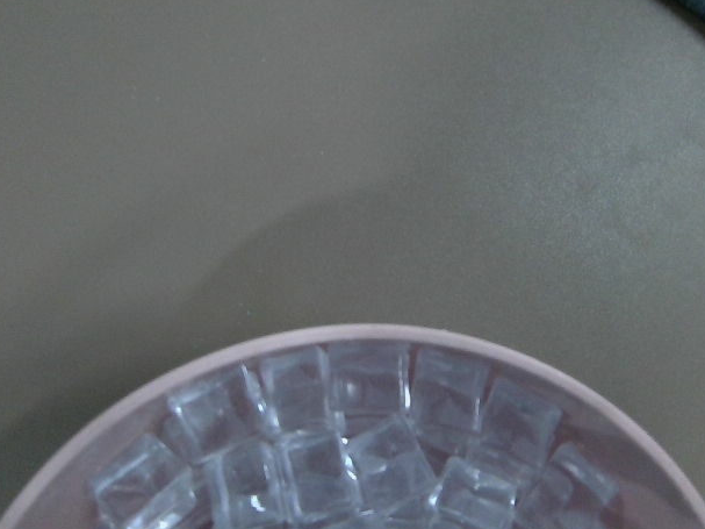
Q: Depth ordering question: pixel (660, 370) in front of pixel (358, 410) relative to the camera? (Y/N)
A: N
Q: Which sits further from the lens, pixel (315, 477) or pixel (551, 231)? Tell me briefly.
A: Comparing pixel (551, 231) with pixel (315, 477), the object at greater depth is pixel (551, 231).
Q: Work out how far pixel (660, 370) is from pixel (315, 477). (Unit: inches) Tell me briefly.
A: The vector from pixel (660, 370) to pixel (315, 477) has a length of 6.3 in.
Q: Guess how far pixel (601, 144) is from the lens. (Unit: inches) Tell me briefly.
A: In this image, the depth of pixel (601, 144) is roughly 9.0 in.
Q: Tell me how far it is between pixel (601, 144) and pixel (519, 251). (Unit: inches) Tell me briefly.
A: Pixel (519, 251) lies at a distance from pixel (601, 144) of about 2.3 in.
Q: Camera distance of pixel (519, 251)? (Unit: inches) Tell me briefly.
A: Looking through the camera, pixel (519, 251) is about 8.9 in away.
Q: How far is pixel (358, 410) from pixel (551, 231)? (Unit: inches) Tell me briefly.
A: The distance of pixel (358, 410) from pixel (551, 231) is about 4.6 in.
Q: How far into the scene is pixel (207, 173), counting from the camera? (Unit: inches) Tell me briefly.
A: The distance from the camera to pixel (207, 173) is 8.7 in.
